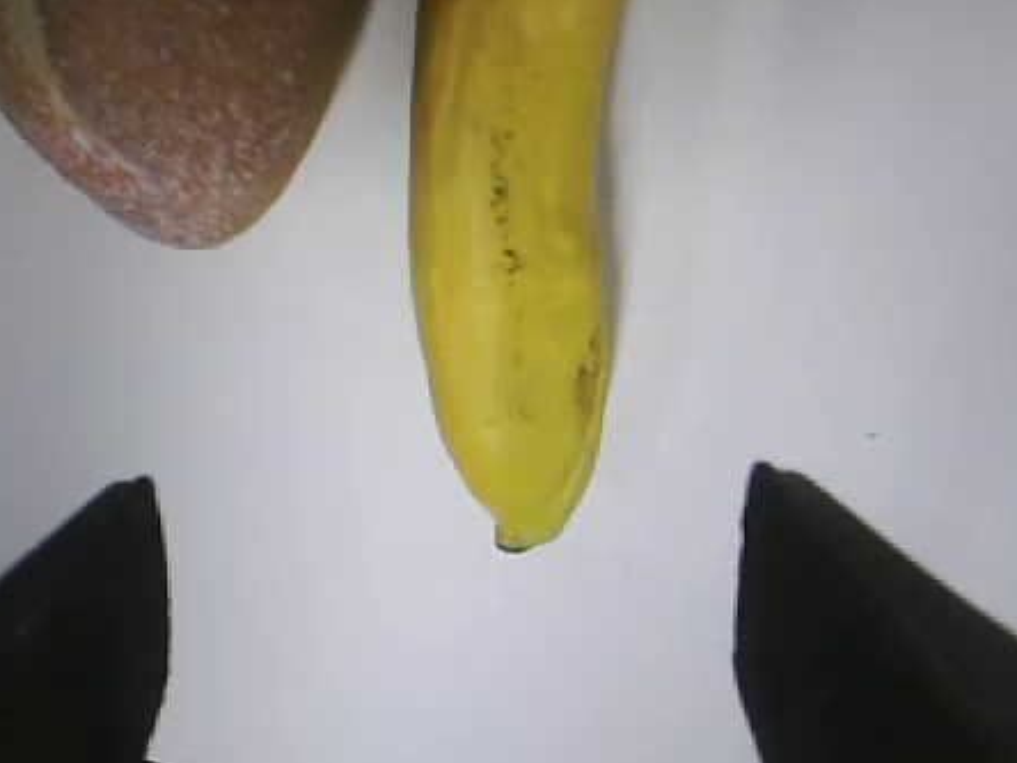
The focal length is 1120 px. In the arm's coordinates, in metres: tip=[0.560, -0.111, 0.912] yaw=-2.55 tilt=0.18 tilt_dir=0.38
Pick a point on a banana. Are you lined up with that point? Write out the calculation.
Banana: pixel (511, 200)
Where the gripper would land: (521, 282)
Error right in the picture ≈ -0.002 m
Error up in the picture ≈ 0.016 m
Picture right, in the arm's axes = (cos(yaw), sin(yaw)) = (cos(-2.55), sin(-2.55)) = (-0.830, -0.558)
Picture up, in the arm's axes = (-sin(yaw), cos(yaw)) = (0.558, -0.830)
Move = error right × picture right + error up × picture up = -0.002 × (-0.830, -0.558) + 0.016 × (0.558, -0.830) = (0.011, -0.012) m
Target = tip + move = (0.560, -0.111) + (0.011, -0.012) = (0.571, -0.123) m
Distance to move = √(0.011² + (-0.012)²) = 0.016 m
Lined up (within 0.02 m)? 0.016 < 0.02, so yes
